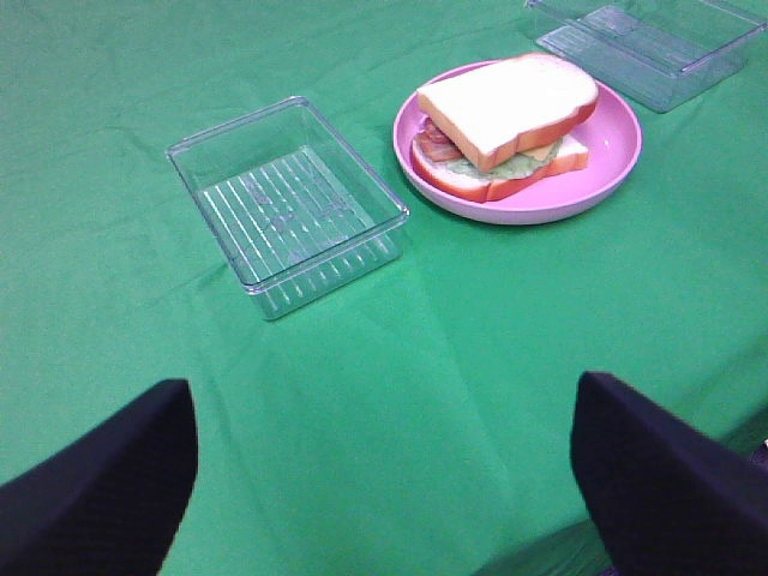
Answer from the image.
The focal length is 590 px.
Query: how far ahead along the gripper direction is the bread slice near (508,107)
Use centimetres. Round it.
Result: Around 40 centimetres.
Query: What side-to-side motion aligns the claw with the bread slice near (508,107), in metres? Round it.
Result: Right by 0.11 metres.
